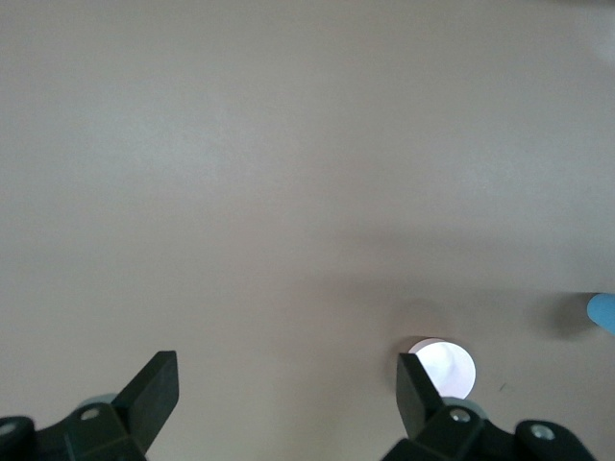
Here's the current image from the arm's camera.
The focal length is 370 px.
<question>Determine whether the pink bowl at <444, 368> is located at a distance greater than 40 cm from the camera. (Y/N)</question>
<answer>Y</answer>
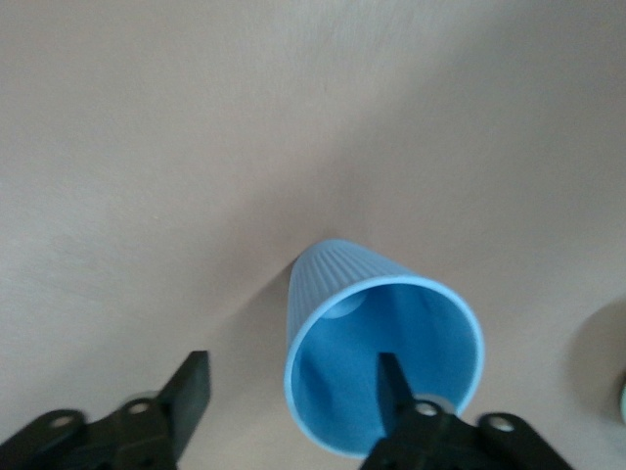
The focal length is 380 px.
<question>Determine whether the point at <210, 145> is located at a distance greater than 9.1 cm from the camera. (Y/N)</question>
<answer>Y</answer>
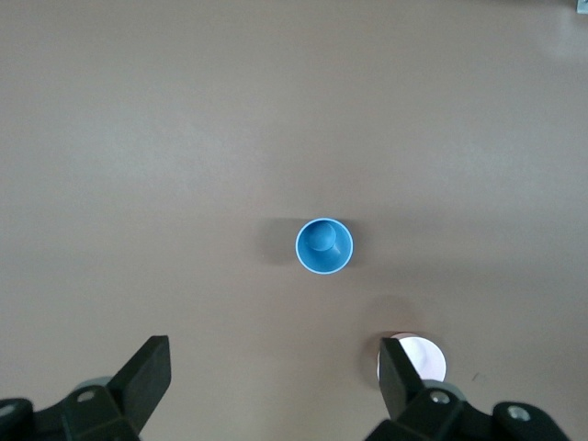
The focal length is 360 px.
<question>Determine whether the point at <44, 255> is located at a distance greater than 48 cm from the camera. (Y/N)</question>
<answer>Y</answer>
